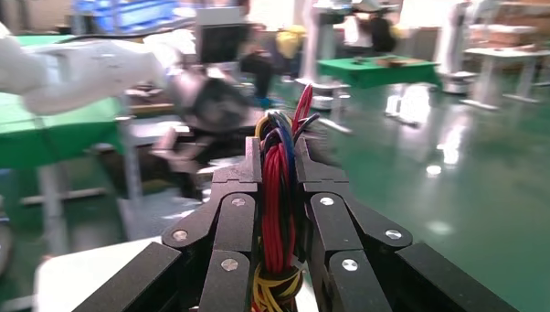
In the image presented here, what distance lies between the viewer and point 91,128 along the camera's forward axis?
1.44 meters

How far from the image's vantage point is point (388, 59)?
11.375 ft

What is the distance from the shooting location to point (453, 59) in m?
4.46

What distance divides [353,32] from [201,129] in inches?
197.70

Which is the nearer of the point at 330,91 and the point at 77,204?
the point at 77,204

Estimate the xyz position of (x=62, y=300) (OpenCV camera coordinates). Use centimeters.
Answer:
(-47.1, 32.0, 85.8)

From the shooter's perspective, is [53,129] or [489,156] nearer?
[53,129]

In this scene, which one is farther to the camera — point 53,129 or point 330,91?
point 330,91

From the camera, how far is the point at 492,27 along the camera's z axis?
15.443ft

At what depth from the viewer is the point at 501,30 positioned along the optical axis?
15.533 ft

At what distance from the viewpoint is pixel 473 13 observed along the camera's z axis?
425.4cm

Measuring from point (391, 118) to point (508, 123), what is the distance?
3.457ft

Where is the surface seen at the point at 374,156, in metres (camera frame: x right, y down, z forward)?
(0.774, 0.005, 3.197)

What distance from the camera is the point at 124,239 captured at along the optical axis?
7.362 feet

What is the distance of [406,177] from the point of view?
9.383 feet

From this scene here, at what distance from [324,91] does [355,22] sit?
161.3 centimetres

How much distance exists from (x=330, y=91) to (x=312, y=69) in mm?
263
